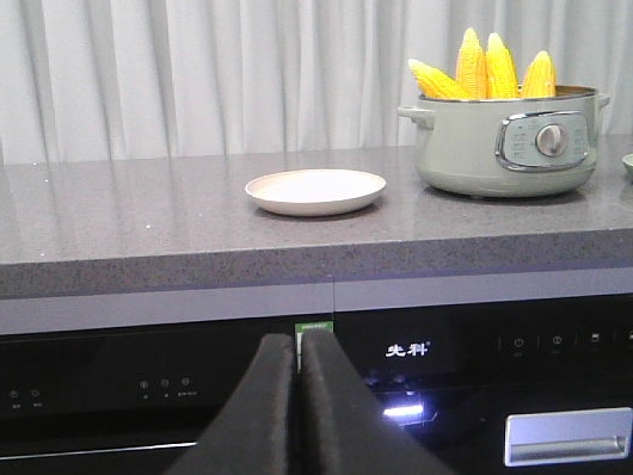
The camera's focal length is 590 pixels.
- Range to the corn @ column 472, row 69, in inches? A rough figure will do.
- Roughly 35 inches from the viewpoint.
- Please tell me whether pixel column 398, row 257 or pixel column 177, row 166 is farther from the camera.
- My answer is pixel column 177, row 166.
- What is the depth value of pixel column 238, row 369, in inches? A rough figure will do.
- Pixel column 238, row 369 sits about 28 inches away.
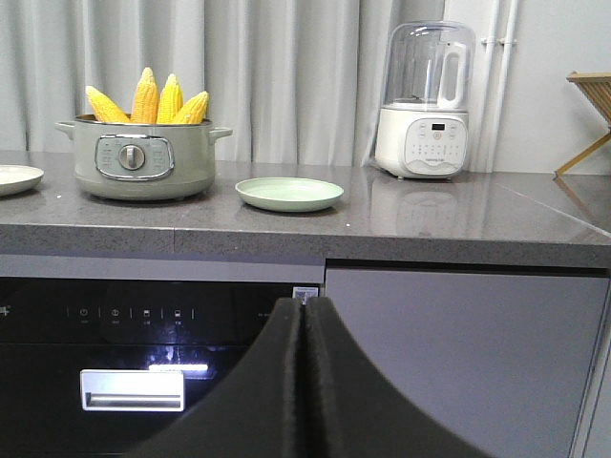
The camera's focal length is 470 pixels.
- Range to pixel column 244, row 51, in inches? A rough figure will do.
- Roughly 48 inches from the viewpoint.
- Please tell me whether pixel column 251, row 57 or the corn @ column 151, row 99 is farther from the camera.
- My answer is pixel column 251, row 57.
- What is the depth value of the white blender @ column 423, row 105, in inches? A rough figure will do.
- The white blender @ column 423, row 105 sits about 45 inches away.
